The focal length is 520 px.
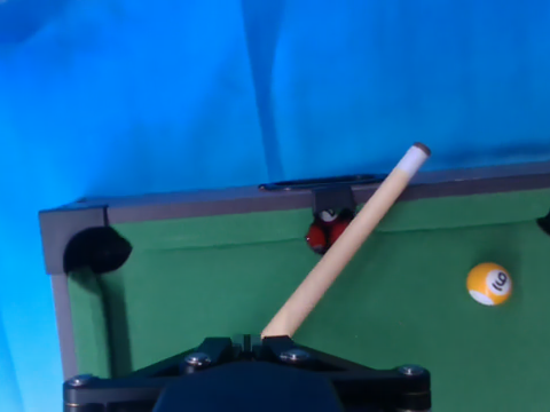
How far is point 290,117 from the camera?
1.209 feet

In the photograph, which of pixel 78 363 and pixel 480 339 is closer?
pixel 78 363

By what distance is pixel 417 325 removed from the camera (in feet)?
1.115

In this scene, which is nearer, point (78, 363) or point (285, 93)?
point (78, 363)

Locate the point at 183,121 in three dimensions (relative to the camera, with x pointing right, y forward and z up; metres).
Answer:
(-0.065, 0.365, 0.060)

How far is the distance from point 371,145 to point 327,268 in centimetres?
12.0

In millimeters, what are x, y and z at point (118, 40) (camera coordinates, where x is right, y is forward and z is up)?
(-108, 355, 114)

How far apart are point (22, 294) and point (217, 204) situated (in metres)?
0.180

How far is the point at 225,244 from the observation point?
1.018 ft

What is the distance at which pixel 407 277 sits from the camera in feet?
1.097

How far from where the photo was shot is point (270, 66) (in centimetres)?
36.2

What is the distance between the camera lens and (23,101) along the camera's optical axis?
357 mm

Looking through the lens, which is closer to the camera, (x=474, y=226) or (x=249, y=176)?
(x=474, y=226)

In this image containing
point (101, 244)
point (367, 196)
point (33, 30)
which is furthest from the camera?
point (33, 30)

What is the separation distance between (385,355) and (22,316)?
0.860 ft

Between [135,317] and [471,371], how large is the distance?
22.1 centimetres

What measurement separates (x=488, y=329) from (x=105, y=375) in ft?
0.802

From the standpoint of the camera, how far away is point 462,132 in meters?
0.376

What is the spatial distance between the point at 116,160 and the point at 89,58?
72 millimetres

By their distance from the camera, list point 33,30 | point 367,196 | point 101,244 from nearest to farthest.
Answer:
point 367,196 < point 101,244 < point 33,30

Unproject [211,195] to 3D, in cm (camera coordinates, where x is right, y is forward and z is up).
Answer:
(-4.1, 33.3, 0.7)

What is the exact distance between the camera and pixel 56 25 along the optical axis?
1.151 feet

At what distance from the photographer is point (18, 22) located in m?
0.348
